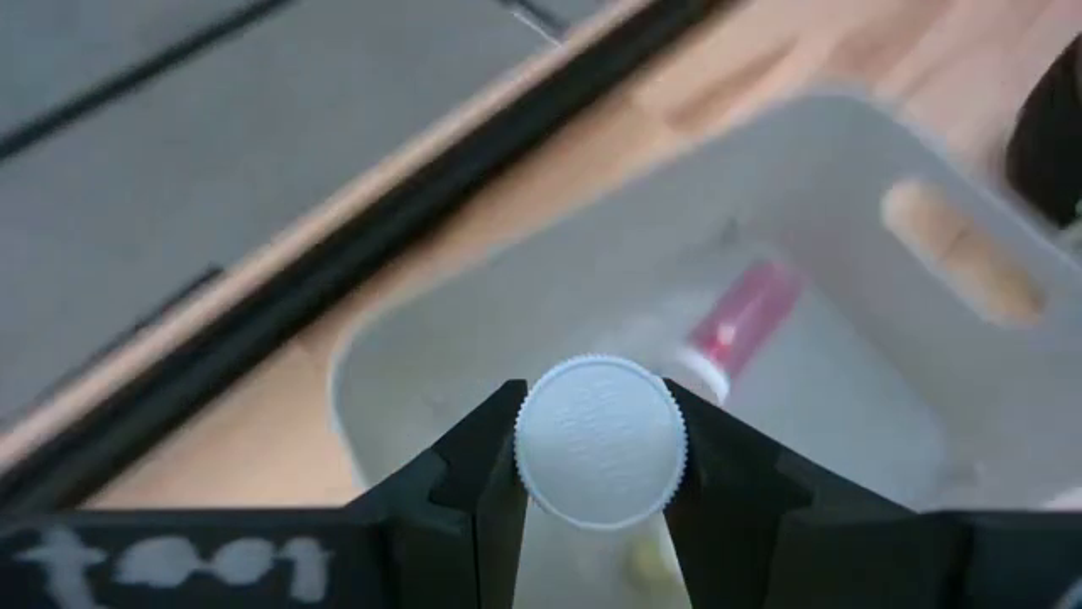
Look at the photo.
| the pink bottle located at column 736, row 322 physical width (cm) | 2.5 |
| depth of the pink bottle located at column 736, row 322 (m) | 0.229 |
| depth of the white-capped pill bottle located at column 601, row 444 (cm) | 8.1 |
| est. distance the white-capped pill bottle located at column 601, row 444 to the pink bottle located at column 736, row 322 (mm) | 165 |
